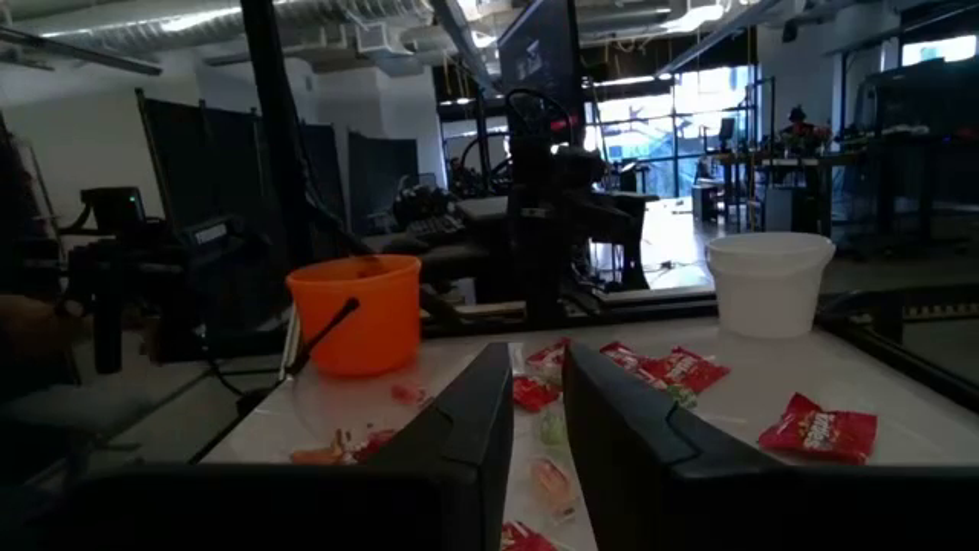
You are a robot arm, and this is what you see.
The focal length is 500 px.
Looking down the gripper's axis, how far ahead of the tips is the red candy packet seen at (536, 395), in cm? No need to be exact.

36

